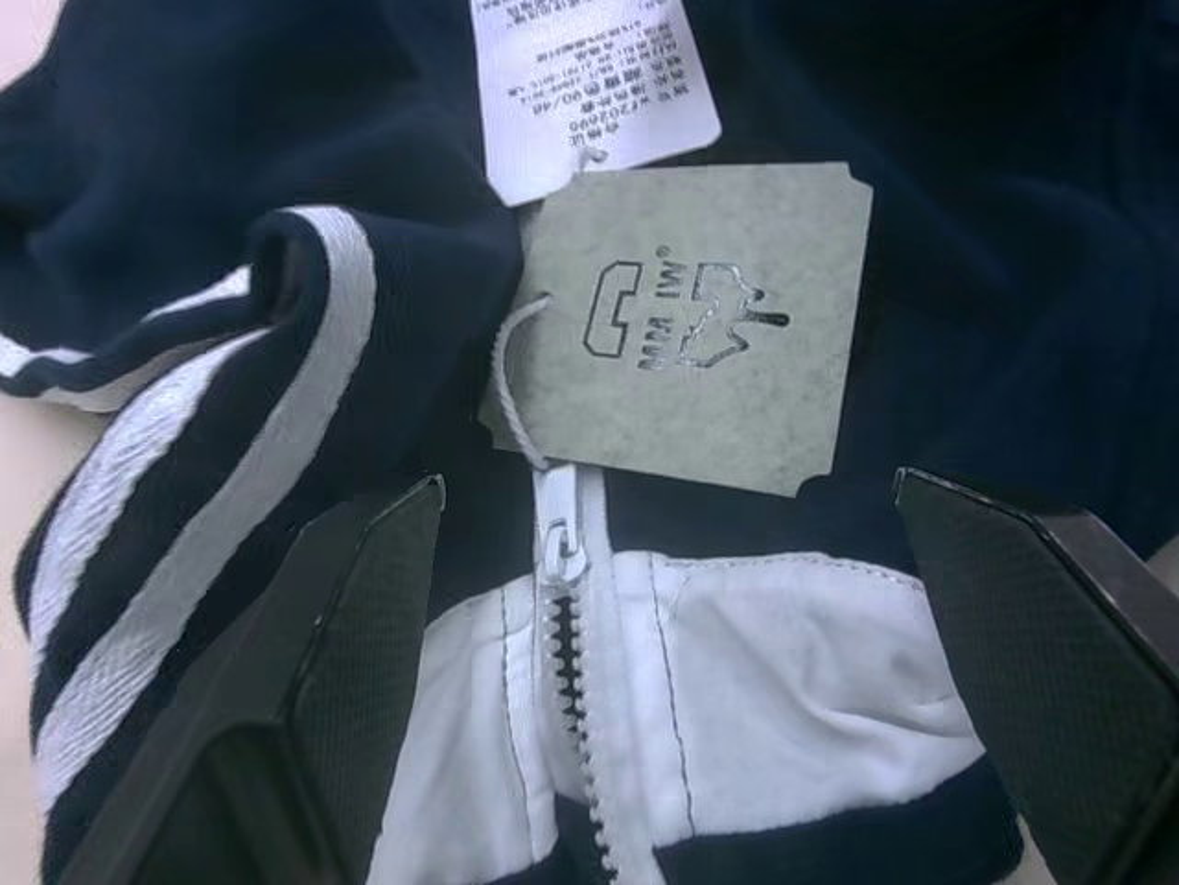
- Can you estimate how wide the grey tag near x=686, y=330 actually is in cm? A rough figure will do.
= 6
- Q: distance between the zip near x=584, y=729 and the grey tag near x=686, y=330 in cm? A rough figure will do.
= 7
